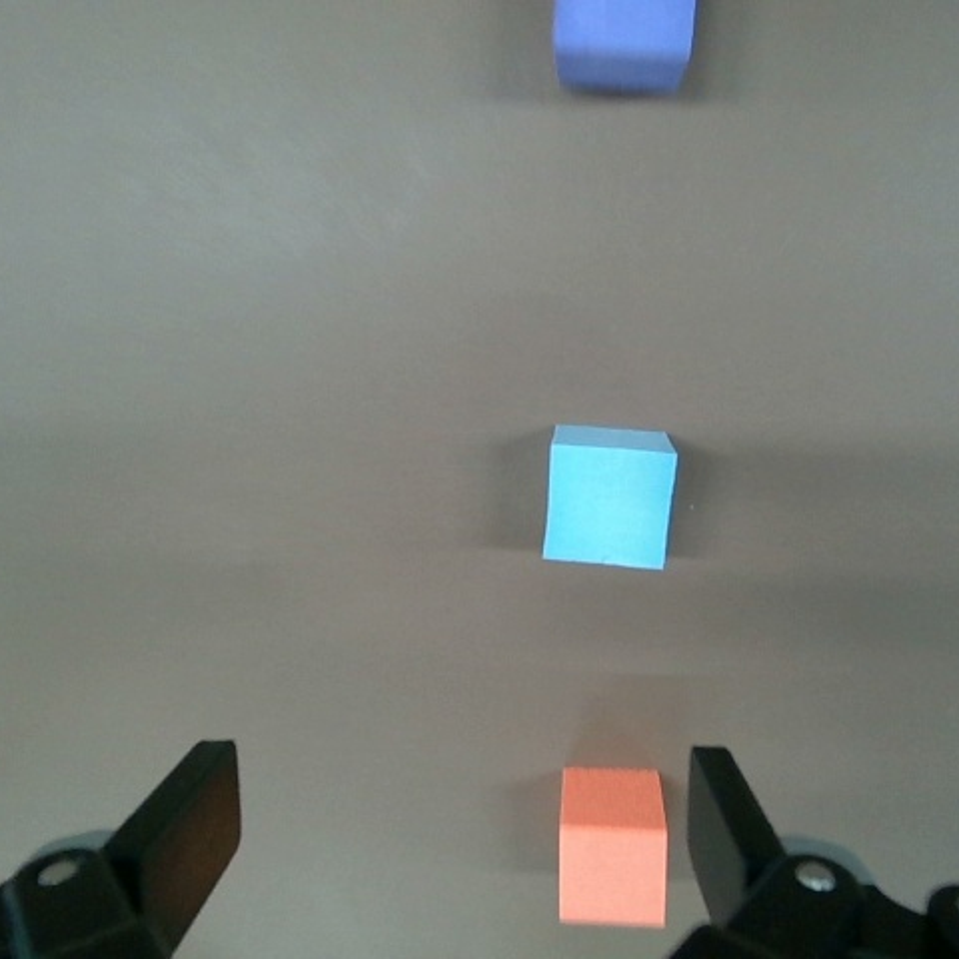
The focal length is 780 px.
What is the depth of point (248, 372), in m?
0.438
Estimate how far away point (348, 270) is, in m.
0.421
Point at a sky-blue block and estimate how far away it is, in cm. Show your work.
Location: (612, 478)
Endpoints: (551, 491), (670, 502)
Size in the image = sqrt((670 - 551)^2 + (502 - 491)^2) = 120 px
Actual size: about 5.9 cm
Distance = focal length * actual size / size in the image = 780 * 5.9 / 120 = 38.4 cm
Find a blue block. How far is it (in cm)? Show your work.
Location: (612, 44)
Endpoints: (554, 46), (692, 46)
Size in the image = 692 - 554 = 138 px
Actual size: about 5.9 cm
Distance = focal length * actual size / size in the image = 780 * 5.9 / 138 = 33.3 cm
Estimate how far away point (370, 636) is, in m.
0.474
